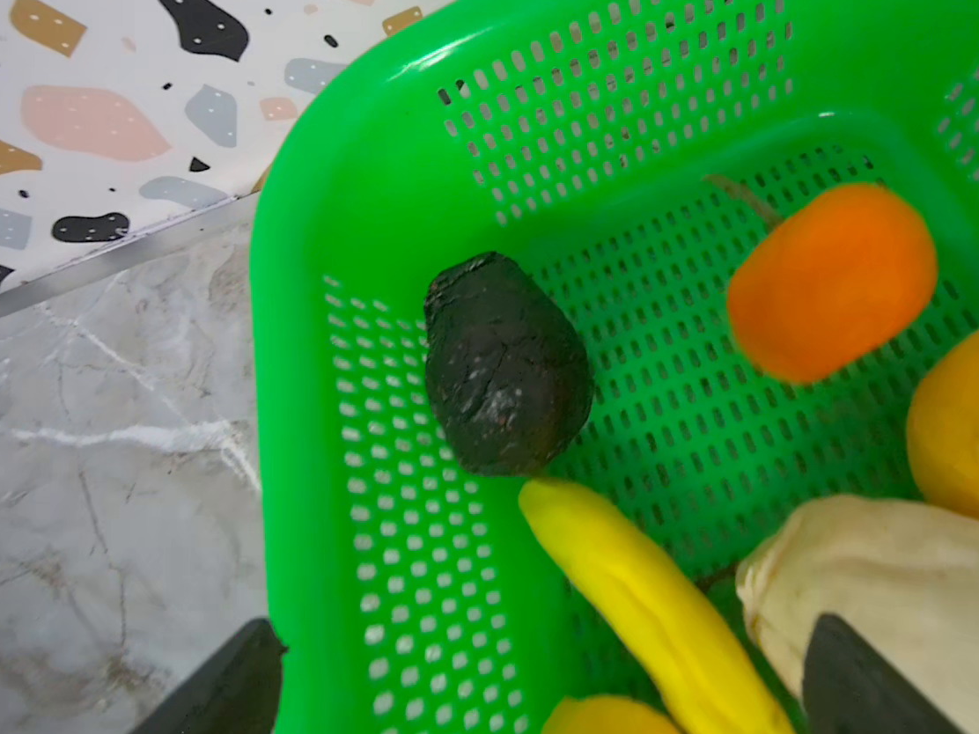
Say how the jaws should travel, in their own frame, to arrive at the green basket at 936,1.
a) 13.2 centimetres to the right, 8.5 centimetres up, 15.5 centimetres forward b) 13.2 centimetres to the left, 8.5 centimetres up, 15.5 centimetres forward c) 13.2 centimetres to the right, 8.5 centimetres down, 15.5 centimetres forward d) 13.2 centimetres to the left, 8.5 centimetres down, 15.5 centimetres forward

a

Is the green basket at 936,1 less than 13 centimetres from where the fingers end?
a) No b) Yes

a

